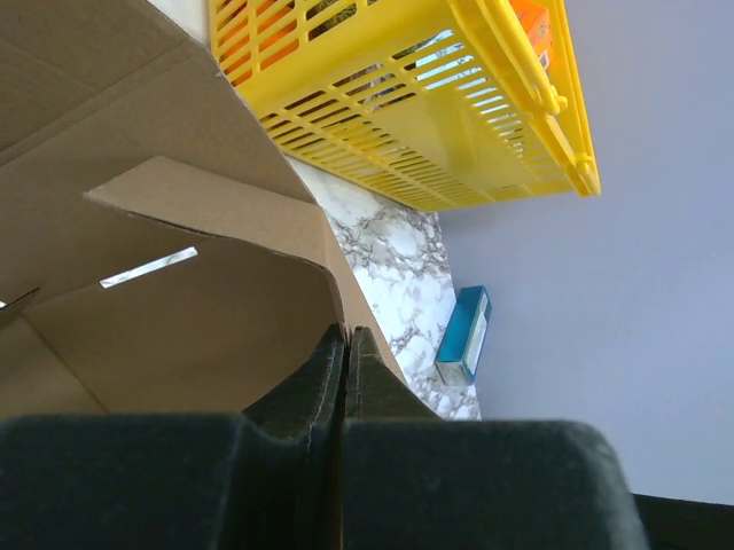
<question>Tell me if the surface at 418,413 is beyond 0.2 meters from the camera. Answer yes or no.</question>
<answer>No</answer>
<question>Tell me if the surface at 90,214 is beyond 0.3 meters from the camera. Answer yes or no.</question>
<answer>No</answer>
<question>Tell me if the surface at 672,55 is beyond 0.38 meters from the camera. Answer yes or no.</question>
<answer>Yes</answer>
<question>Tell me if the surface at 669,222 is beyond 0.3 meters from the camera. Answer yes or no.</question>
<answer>Yes</answer>
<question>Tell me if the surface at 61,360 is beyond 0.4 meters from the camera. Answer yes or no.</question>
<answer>No</answer>
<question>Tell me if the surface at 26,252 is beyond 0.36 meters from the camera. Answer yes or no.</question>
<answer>No</answer>
